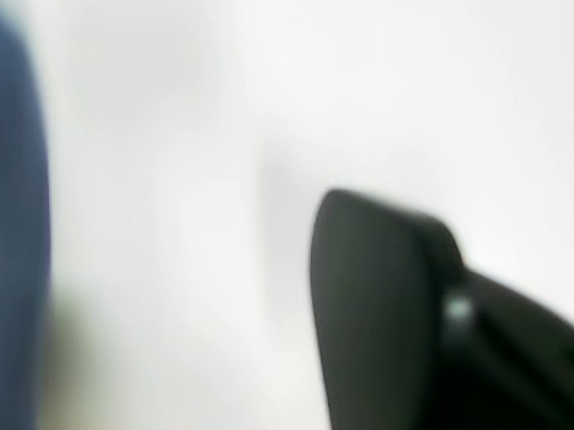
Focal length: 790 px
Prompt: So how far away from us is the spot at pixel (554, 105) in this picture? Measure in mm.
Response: 254 mm.

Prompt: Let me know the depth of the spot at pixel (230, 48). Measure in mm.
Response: 228 mm.

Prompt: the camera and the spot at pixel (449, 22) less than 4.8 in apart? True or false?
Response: False.

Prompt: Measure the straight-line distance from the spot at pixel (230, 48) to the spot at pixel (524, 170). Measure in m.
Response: 0.090 m.

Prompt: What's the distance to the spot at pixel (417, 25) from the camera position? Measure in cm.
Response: 24.8 cm.

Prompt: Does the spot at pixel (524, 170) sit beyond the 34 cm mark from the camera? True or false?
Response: False.

